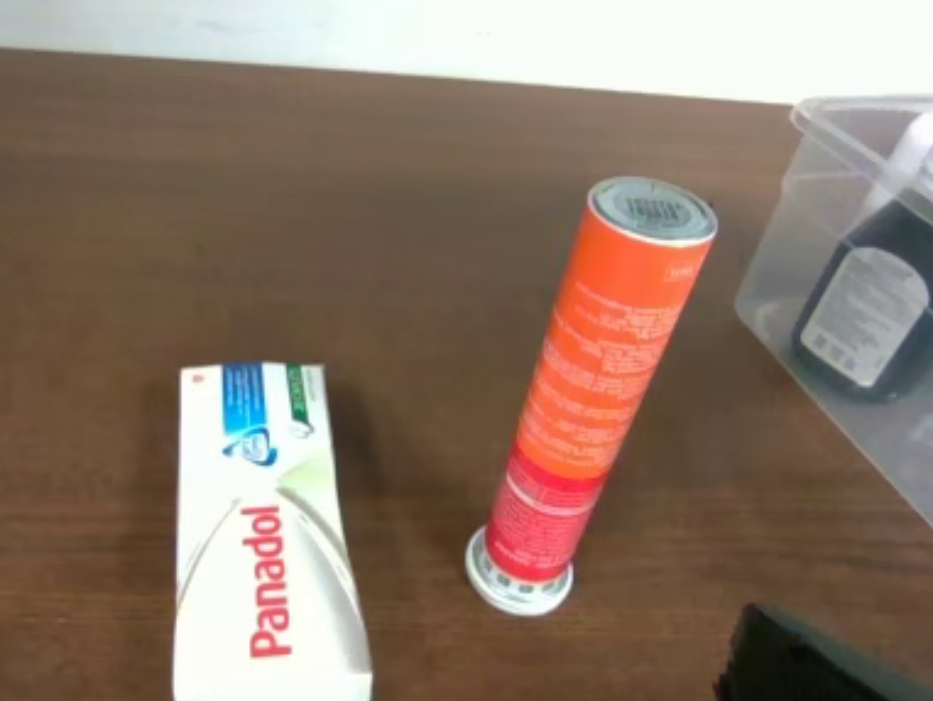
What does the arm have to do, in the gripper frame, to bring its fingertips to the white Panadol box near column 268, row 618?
21 mm left, then 79 mm down, then 90 mm forward
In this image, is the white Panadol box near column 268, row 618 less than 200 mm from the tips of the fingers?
yes
